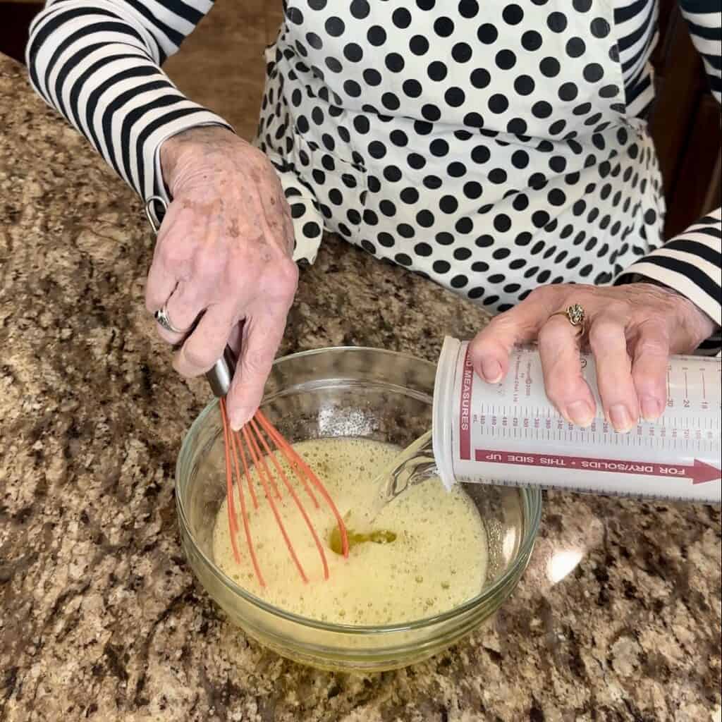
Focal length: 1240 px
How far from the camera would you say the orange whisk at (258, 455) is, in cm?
Approximately 70.1 centimetres.
